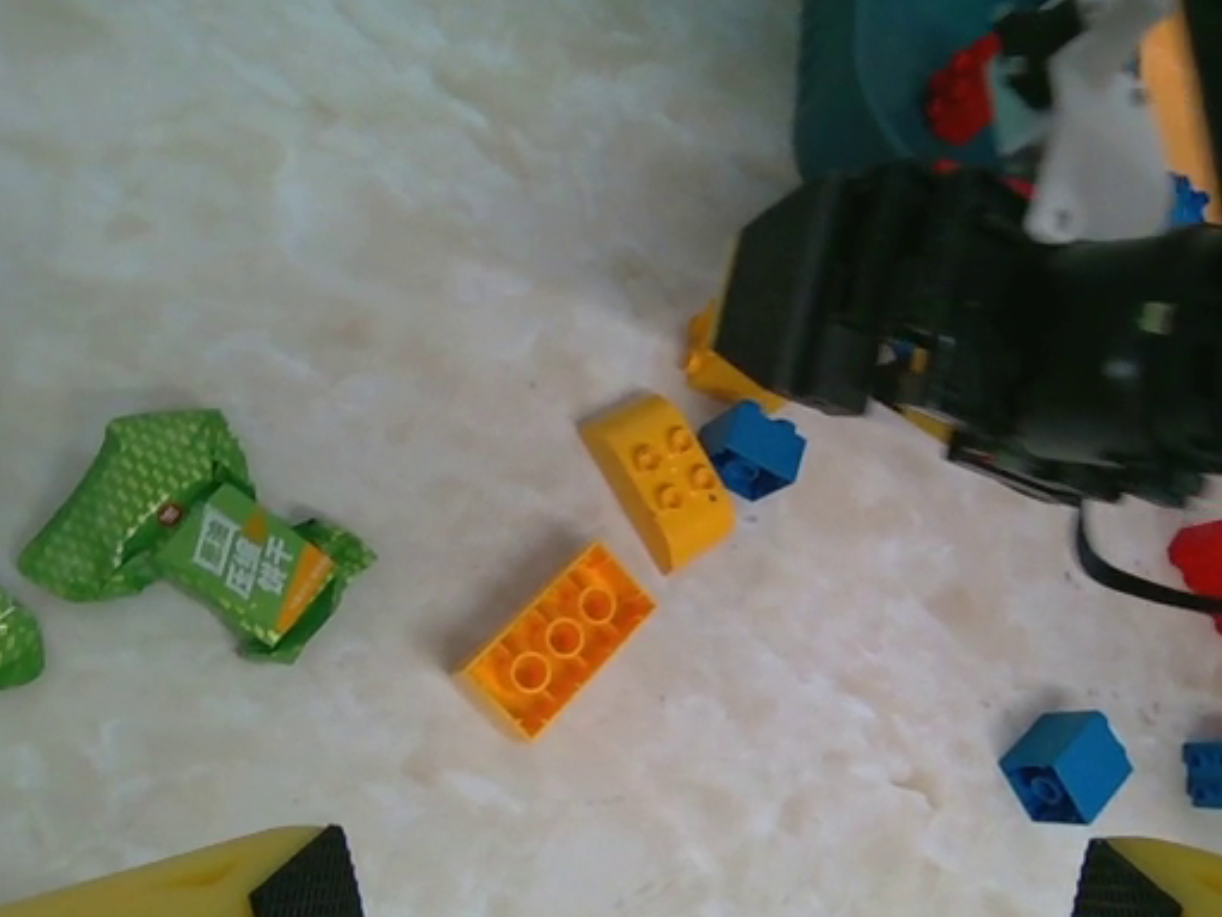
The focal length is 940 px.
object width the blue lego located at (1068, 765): 4.7 centimeters
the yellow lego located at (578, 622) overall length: 6.3 centimeters
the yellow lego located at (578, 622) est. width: 3.1 centimeters
